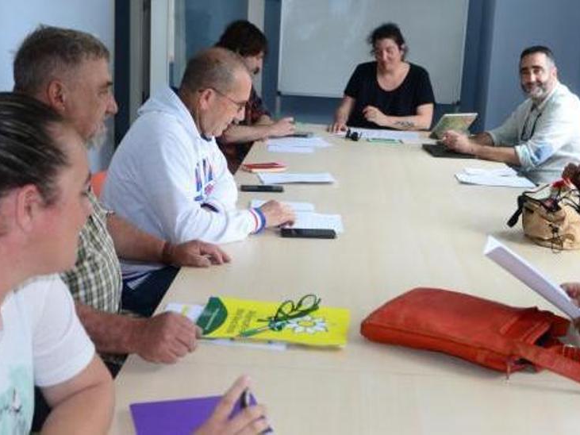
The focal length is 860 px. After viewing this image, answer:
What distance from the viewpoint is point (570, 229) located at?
92.2 inches

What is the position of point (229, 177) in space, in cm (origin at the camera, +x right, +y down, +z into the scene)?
(-20, -13, 283)

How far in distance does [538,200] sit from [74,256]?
157 cm

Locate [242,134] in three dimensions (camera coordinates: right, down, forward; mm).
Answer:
(-238, -417, 4335)

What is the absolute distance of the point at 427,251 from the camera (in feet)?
7.59

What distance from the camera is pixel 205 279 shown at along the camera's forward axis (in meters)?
1.99

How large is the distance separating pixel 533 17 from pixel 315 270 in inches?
168

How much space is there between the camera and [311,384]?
56.6 inches

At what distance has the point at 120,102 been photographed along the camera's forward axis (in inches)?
242

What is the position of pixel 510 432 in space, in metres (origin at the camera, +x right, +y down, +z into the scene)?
(0.34, 0.33, 1.30)

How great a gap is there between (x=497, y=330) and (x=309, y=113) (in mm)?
5275

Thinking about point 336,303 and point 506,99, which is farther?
point 506,99

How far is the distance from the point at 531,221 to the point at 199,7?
4531mm

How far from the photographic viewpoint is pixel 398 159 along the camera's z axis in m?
3.91

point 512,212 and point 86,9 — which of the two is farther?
point 86,9

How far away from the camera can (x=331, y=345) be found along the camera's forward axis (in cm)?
158

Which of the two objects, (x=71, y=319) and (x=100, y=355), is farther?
(x=100, y=355)

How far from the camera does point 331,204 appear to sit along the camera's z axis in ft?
9.47

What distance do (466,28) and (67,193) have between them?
5.71 m

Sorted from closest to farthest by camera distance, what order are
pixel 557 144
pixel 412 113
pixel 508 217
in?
pixel 508 217
pixel 557 144
pixel 412 113

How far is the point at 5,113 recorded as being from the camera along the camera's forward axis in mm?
1076

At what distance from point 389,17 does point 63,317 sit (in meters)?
5.30

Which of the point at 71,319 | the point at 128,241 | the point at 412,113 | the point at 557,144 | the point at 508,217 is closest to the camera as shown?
the point at 71,319
